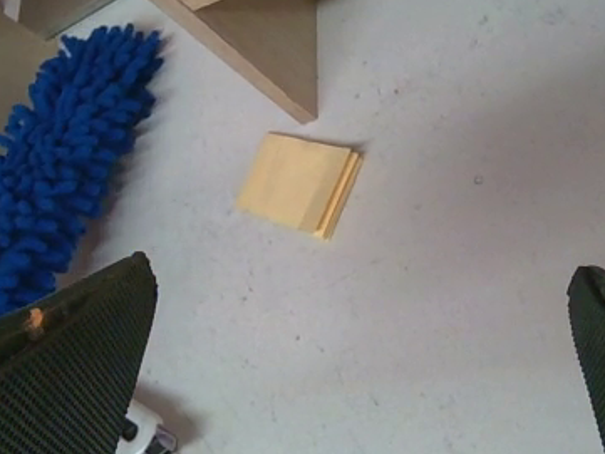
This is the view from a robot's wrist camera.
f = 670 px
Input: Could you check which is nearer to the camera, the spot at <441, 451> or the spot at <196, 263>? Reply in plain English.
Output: Looking at the spot at <441, 451> and the spot at <196, 263>, the camera sits closer to the spot at <441, 451>.
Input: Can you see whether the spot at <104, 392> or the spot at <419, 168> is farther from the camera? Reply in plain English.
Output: Of the spot at <104, 392> and the spot at <419, 168>, the camera is farther from the spot at <419, 168>.
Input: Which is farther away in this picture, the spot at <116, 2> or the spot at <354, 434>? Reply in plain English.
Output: Ranking the spot at <116, 2> and the spot at <354, 434> by depth, the farther comes out as the spot at <116, 2>.
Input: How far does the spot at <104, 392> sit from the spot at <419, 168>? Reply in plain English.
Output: The spot at <104, 392> lies at a distance from the spot at <419, 168> of about 24.9 cm.
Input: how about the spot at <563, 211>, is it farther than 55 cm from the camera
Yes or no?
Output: No
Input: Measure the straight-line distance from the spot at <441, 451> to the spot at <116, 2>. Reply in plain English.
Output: The vector from the spot at <441, 451> to the spot at <116, 2> has a length of 44.1 cm.
